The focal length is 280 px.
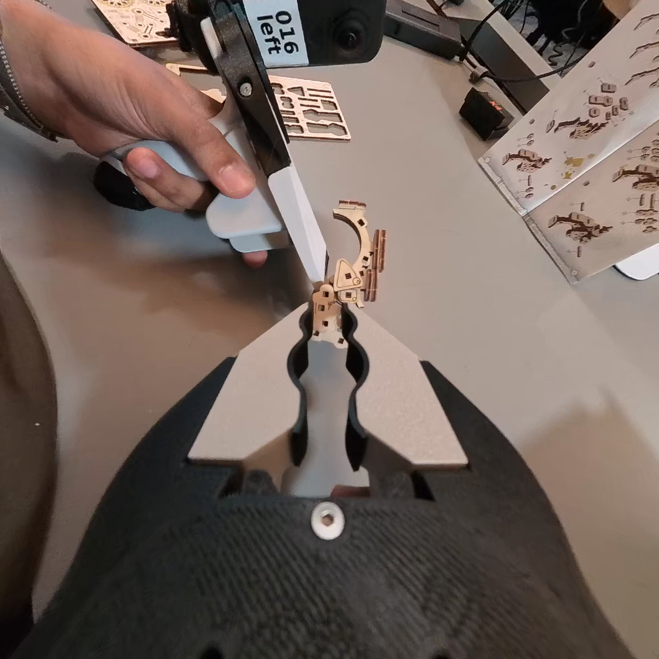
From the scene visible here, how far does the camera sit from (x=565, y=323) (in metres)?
0.257

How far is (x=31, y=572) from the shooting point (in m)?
0.122

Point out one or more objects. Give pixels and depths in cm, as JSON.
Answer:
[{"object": "grey worktop", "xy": [463, 338], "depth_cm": 22.5}, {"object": "small wooden model", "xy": [351, 271], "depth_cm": 15.6}, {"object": "instruction sheet", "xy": [588, 171], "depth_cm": 26.0}]

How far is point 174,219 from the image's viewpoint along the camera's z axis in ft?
0.675

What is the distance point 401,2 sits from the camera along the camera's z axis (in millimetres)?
389

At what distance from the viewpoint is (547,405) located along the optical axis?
219 millimetres

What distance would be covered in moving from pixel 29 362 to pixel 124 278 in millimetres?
66

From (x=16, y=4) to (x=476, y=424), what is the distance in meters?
0.270

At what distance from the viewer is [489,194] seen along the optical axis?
1.006 feet

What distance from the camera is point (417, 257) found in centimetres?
24.8

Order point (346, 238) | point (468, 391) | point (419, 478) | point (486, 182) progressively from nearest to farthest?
point (419, 478) < point (468, 391) < point (346, 238) < point (486, 182)

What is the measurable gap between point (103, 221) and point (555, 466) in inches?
14.36

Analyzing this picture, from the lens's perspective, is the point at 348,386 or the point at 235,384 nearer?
the point at 235,384

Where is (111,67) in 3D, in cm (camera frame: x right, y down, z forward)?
(-10.7, -12.9, 13.6)

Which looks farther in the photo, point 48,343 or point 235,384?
point 48,343

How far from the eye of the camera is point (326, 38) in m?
0.170

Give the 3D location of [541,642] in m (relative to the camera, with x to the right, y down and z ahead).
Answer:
(0.029, 0.043, 0.038)
